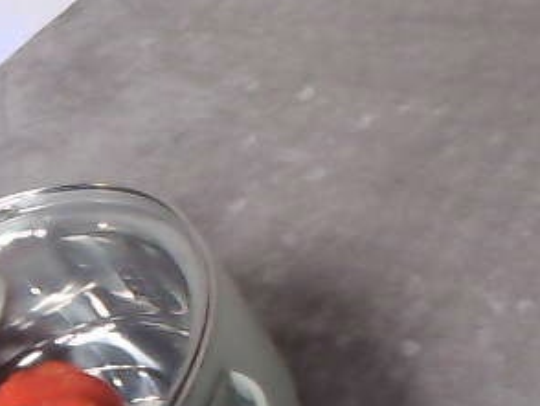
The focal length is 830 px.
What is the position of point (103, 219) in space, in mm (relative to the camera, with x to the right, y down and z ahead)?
(-91, 10, 470)

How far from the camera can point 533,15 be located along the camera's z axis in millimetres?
693

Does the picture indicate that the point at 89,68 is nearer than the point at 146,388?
No

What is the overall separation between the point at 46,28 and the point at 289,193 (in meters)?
0.527

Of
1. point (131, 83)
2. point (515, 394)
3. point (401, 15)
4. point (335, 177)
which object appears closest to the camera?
point (515, 394)

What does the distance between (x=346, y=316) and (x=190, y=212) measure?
0.191 meters

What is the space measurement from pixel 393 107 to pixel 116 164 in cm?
25.2

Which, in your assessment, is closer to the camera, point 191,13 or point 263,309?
point 263,309

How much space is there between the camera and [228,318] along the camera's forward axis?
0.383 metres

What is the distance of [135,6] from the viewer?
3.255ft

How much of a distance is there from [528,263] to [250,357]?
205 millimetres

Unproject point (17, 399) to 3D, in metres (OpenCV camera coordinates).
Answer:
(-0.122, 0.096, 0.409)

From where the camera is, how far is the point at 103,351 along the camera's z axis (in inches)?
19.73

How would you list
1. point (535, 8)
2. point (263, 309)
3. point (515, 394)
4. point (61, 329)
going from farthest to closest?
point (535, 8), point (263, 309), point (61, 329), point (515, 394)

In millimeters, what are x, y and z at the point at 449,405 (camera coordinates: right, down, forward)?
(98, 111, 442)

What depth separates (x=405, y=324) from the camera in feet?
1.629

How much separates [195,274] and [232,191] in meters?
0.263

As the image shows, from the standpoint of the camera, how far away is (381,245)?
0.555 meters

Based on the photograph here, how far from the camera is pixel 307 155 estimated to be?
661mm

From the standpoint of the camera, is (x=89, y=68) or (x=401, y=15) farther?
(x=89, y=68)

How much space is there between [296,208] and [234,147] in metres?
0.113

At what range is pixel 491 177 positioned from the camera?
56.5 cm

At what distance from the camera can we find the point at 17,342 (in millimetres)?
490
